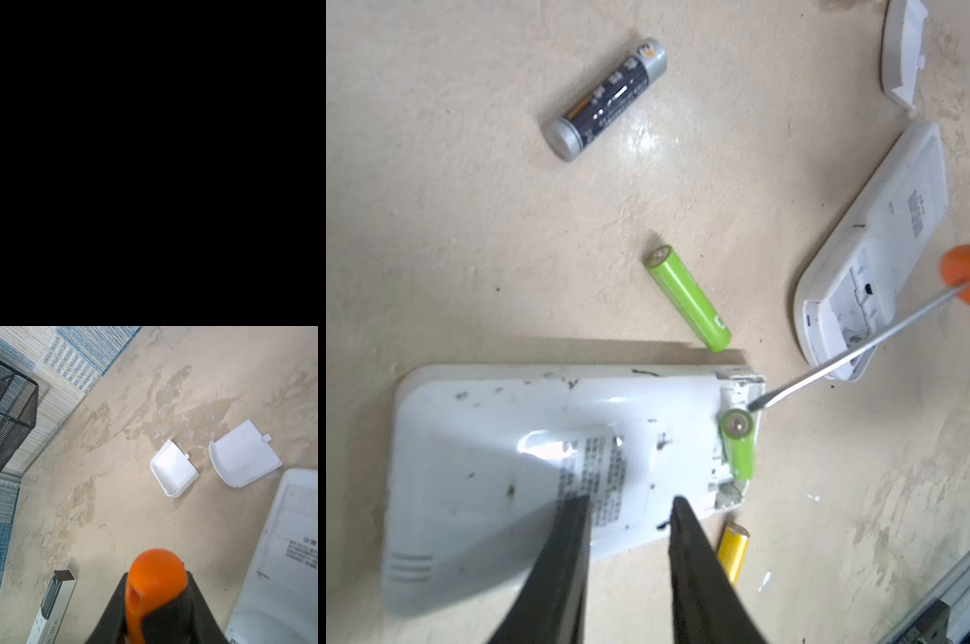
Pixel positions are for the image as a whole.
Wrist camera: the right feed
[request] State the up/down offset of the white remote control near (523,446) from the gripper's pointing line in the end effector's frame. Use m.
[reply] 0.021 meters up
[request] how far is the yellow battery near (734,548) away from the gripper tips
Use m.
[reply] Around 0.088 meters
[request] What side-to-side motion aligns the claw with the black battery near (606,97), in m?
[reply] 0.004 meters left
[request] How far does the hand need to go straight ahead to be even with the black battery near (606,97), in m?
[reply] Around 0.049 meters
